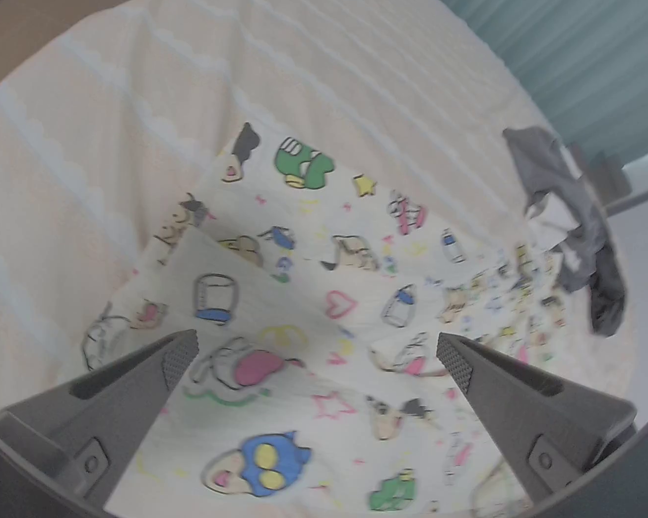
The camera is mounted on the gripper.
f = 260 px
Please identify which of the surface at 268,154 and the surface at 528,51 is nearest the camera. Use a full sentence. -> Checking the surface at 268,154 against the surface at 528,51, the one with less depth is the surface at 268,154.
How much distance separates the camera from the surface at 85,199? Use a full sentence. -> In this image, the depth of the surface at 85,199 is roughly 124 millimetres.
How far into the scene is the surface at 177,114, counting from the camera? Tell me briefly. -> The depth of the surface at 177,114 is 161 millimetres.
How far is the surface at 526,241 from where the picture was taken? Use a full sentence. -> The z-distance from the camera to the surface at 526,241 is 369 millimetres.
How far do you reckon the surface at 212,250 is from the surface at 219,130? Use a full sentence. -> The Euclidean distance from the surface at 212,250 to the surface at 219,130 measures 102 millimetres.
